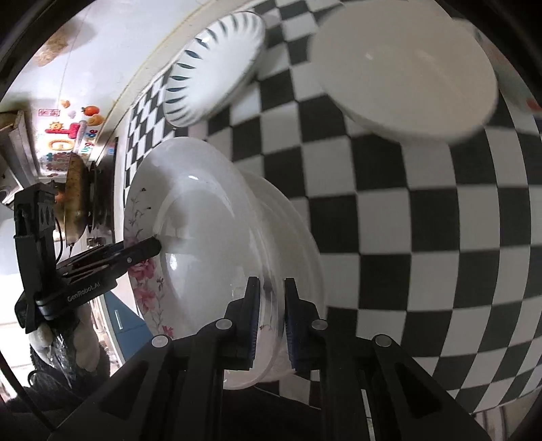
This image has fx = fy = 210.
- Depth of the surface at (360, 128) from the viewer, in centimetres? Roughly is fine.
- 13 cm
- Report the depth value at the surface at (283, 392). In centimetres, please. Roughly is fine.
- 18 cm
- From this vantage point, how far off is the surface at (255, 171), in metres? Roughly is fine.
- 0.18 m
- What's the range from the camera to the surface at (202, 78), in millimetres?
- 223 mm
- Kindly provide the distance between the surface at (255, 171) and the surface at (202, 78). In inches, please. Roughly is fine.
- 7 in
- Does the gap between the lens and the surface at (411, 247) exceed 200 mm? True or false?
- false
